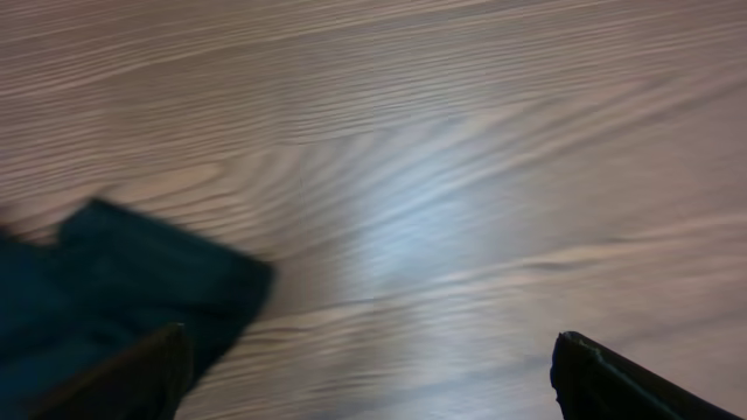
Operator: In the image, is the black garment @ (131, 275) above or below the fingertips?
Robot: above
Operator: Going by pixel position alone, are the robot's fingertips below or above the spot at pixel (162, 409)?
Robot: above
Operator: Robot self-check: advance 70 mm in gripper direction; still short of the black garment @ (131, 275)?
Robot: yes
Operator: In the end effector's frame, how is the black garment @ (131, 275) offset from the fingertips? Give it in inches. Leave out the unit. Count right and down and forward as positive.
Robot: -6.7, 3.3, 5.7
